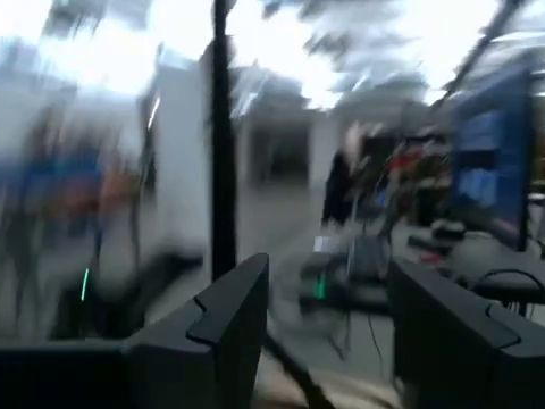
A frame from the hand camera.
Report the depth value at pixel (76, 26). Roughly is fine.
~2.92 m
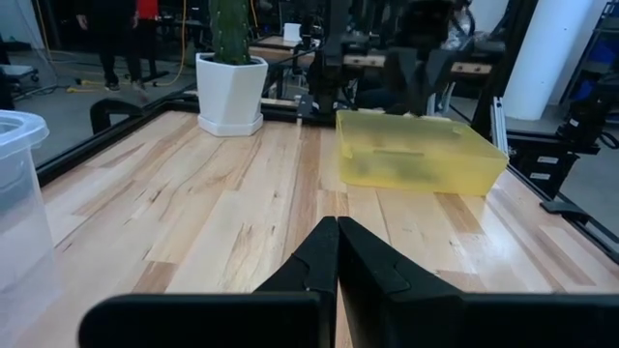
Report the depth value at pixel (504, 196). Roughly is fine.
~0.50 m
